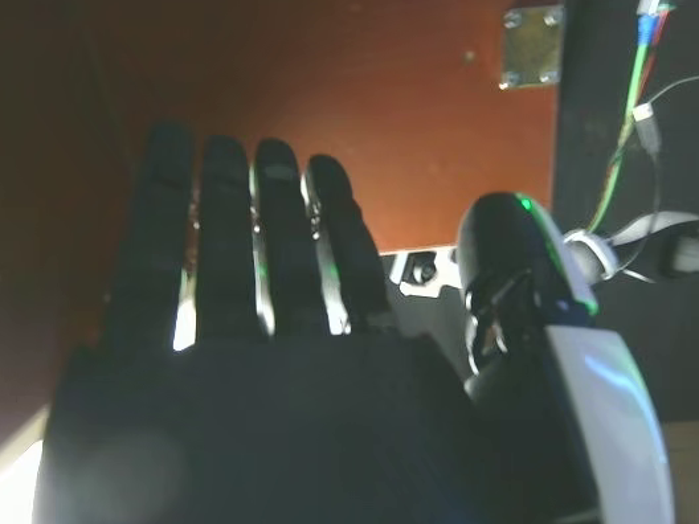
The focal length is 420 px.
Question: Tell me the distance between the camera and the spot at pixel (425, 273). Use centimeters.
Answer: Roughly 38.4cm

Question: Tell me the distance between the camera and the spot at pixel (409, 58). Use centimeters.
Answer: Roughly 25.6cm

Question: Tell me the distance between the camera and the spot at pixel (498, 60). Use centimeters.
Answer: Roughly 24.9cm

